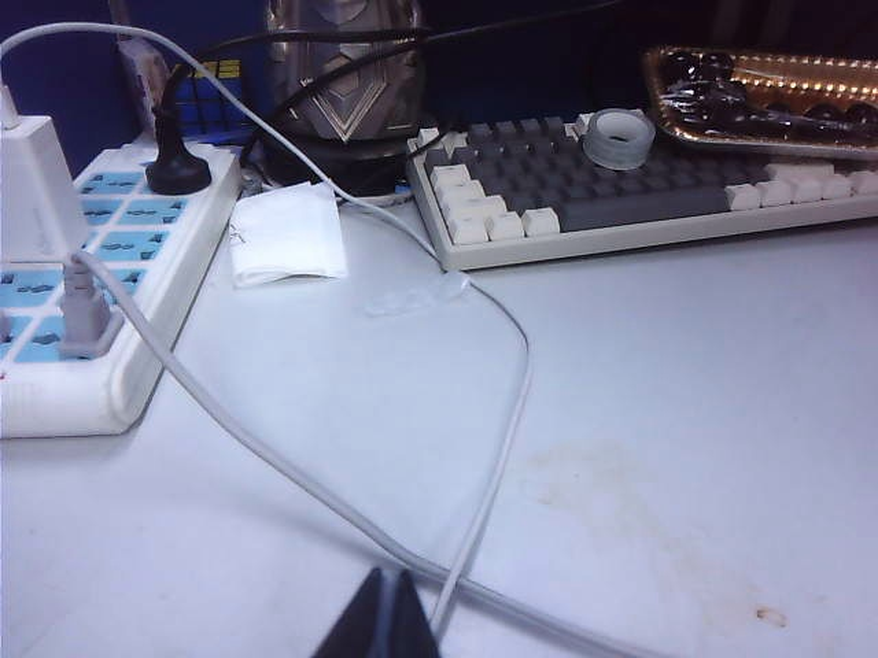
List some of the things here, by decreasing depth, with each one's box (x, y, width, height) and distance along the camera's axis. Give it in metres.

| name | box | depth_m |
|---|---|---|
| gold food tray | [643, 45, 235, 115] | 0.491 |
| metallic robot-like container | [268, 0, 156, 170] | 0.467 |
| tape roll | [583, 108, 73, 62] | 0.437 |
| white folded tissue | [229, 182, 118, 106] | 0.422 |
| gray and white keyboard | [407, 115, 471, 155] | 0.415 |
| black power plug | [145, 106, 66, 89] | 0.408 |
| clear plastic piece | [365, 271, 106, 46] | 0.389 |
| white power strip | [0, 145, 240, 292] | 0.354 |
| white power adapter | [0, 95, 89, 168] | 0.329 |
| gray power plug | [58, 262, 65, 97] | 0.276 |

